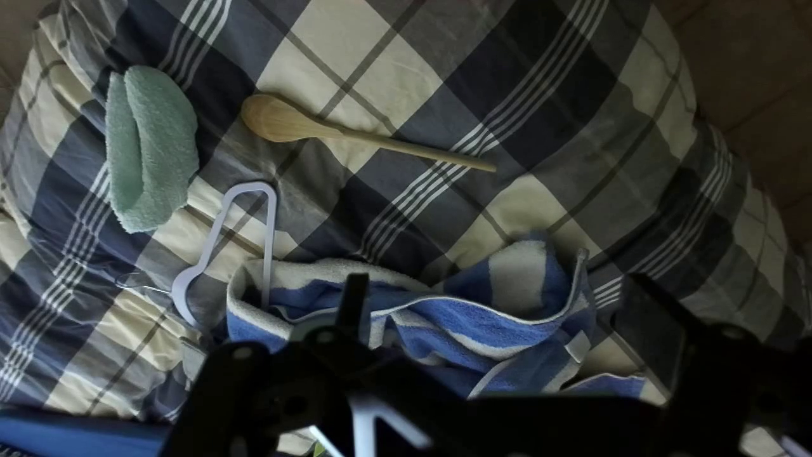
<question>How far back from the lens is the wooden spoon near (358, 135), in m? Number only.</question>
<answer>0.539</answer>
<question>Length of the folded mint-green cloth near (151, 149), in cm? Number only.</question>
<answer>17.9</answer>
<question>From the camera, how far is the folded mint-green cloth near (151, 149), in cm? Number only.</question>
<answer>51.1</answer>
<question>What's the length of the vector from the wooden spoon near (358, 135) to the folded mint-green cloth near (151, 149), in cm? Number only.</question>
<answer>22.7</answer>
